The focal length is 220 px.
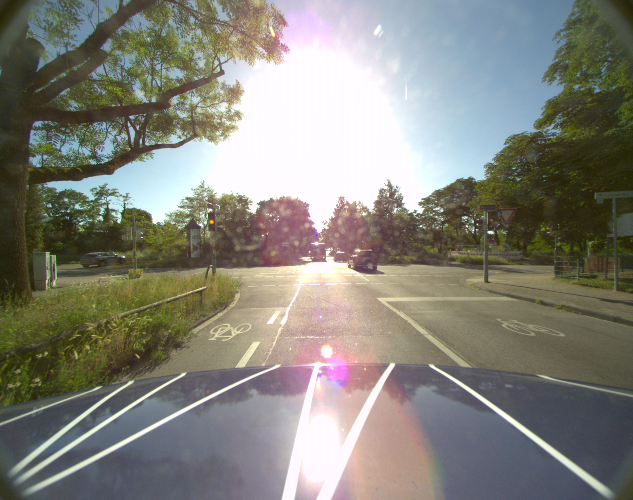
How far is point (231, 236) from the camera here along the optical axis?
3546cm

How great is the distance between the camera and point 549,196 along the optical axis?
10.2 metres

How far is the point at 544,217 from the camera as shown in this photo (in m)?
11.7

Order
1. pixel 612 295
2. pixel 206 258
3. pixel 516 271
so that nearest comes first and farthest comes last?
pixel 612 295
pixel 516 271
pixel 206 258

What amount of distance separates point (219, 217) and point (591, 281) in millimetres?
36900

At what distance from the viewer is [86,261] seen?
2384 centimetres

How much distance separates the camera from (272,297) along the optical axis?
25.9 ft

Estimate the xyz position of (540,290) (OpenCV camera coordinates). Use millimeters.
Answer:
(7139, 1202, 7121)

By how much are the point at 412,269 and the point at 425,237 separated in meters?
35.3

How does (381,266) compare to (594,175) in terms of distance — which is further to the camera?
(381,266)

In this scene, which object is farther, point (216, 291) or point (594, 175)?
point (594, 175)

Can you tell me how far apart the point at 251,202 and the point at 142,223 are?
21638mm

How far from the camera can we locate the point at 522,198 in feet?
33.4

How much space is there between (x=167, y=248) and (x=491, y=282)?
4426 cm

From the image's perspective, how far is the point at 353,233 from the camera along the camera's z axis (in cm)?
4100

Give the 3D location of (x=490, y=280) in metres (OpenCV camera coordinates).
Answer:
(7.33, 1.20, 9.42)

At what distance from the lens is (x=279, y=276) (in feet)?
47.5

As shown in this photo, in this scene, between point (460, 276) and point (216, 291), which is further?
point (460, 276)

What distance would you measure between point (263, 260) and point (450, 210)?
34831 millimetres

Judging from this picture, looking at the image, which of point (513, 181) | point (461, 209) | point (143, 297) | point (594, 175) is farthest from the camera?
point (461, 209)

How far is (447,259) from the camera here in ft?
85.4

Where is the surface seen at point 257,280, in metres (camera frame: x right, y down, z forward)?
(-3.41, 1.60, 12.61)

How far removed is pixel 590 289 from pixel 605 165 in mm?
4523
